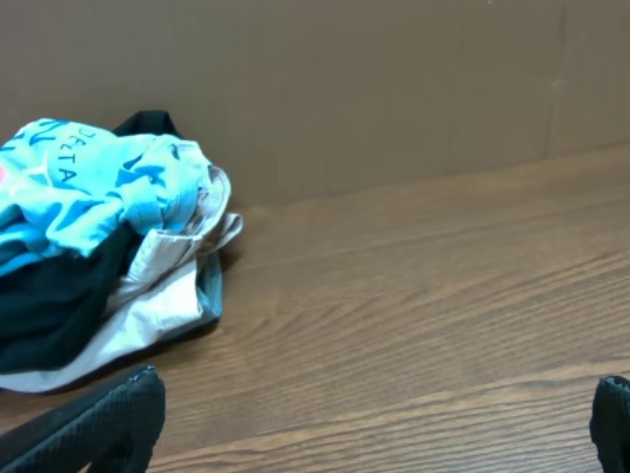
Q1. Would moving the gripper 9 centimetres in its pointing direction leave it still before the black fabric at (17, 322)?
A1. yes

Q2. gripper has to go left to reach the garment at (72, 178)?
A2. yes

Q3. Left or right: where is the black fabric at (17, 322) relative to the jaws?
A3. left

Q4. Along the direction of approach, how far does the garment at (72, 178) lie ahead of the tips (cm)? Digits only.
A4. 30.6

